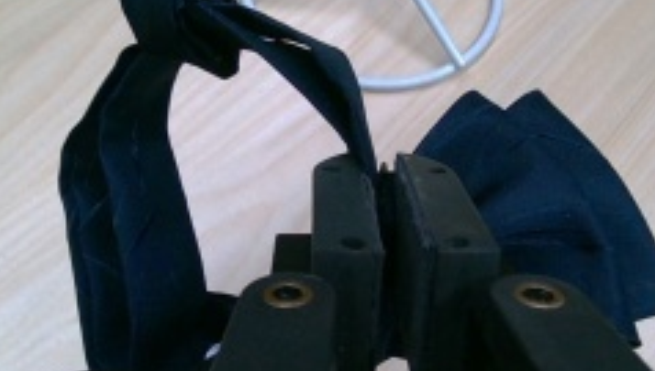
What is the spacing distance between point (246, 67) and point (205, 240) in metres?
0.09

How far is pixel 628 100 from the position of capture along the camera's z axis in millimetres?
297

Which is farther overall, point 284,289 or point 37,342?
point 37,342

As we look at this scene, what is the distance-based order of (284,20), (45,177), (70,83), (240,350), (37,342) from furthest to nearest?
(284,20) > (70,83) > (45,177) > (37,342) > (240,350)

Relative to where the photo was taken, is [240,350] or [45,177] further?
[45,177]

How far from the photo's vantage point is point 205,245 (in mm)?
245

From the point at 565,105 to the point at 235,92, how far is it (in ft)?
0.52

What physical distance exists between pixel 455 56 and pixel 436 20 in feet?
0.07

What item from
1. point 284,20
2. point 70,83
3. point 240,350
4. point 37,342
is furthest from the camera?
point 284,20

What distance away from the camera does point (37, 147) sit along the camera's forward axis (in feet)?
0.85

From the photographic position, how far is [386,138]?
27.5cm

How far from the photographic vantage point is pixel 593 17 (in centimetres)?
32.0

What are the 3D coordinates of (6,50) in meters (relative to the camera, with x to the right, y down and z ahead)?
(-0.148, -0.062, 0.280)

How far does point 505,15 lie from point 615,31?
60 millimetres

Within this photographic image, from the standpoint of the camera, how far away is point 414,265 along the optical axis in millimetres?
89

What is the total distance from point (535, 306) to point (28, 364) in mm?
207

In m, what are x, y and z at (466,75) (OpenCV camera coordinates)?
(0.068, -0.054, 0.295)

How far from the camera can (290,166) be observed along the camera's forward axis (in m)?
0.27

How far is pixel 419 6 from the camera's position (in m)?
0.30

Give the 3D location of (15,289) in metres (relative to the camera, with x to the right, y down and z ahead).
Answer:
(-0.121, 0.041, 0.231)

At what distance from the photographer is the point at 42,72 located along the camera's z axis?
27.6 cm

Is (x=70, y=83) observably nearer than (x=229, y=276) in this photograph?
No

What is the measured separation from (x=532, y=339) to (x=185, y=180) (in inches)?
8.24
